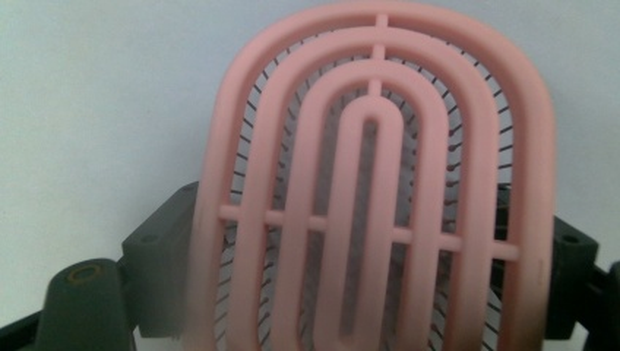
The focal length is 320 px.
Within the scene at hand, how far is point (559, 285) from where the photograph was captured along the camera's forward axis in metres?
0.061

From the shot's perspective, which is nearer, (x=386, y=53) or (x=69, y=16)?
(x=386, y=53)

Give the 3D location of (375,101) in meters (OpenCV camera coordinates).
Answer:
(0.014, -0.016, 0.069)

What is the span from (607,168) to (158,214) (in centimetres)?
13.1

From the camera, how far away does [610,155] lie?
0.327 feet

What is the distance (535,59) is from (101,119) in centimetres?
14.8

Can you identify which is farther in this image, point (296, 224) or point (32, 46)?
point (32, 46)

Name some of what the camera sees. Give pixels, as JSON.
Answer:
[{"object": "pink brush", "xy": [373, 182]}]

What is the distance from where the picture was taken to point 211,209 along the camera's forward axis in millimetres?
63

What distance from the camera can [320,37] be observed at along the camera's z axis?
0.068 meters

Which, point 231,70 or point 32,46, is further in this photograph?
point 32,46

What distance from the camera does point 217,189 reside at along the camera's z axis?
0.209 ft

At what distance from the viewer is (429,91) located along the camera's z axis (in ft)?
0.218

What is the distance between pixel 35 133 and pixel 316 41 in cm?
10.8

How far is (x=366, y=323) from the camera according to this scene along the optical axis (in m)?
0.062

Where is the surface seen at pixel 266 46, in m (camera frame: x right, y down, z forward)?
(-0.009, -0.028, 0.068)

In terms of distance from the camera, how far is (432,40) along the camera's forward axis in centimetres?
7.1

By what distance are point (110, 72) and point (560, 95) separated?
152 mm
